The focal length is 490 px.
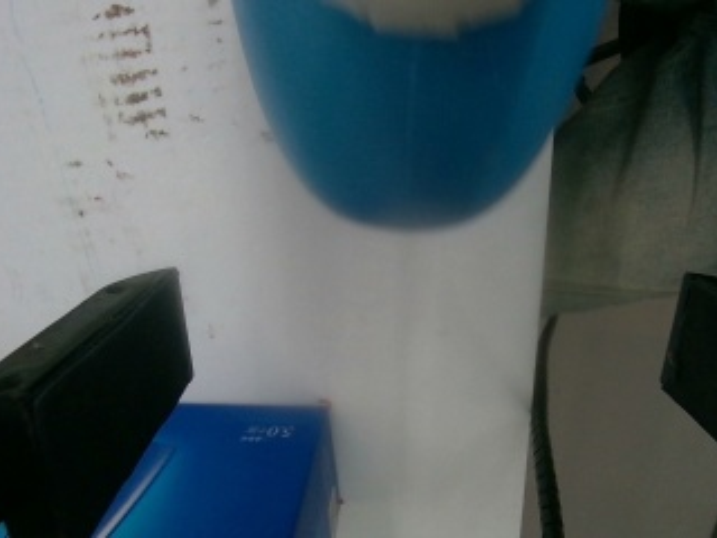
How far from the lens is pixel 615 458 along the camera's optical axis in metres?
1.161

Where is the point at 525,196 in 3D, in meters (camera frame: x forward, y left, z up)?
(0.281, -0.098, 0.043)

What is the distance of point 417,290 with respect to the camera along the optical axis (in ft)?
1.021

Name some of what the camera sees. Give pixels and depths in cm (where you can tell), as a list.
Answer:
- blue box [225, 471]: 29.9 cm
- bottle [411, 124]

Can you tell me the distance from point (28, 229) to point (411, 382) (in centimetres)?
27.6

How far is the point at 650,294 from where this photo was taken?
1.352 ft

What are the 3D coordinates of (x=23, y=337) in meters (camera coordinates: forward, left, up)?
(0.362, 0.244, -0.050)

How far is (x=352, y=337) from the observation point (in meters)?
0.329

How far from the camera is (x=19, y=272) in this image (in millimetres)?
341

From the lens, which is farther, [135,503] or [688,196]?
[688,196]

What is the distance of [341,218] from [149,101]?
131 mm

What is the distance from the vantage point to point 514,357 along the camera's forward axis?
0.320 meters

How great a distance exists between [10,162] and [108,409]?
12.33 inches

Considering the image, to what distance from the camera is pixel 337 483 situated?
0.374 meters

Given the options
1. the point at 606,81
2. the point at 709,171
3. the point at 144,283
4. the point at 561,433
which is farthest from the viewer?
the point at 561,433

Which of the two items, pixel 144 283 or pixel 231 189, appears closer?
pixel 144 283

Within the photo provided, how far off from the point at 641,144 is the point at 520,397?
0.232 meters

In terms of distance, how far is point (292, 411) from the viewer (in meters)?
0.348
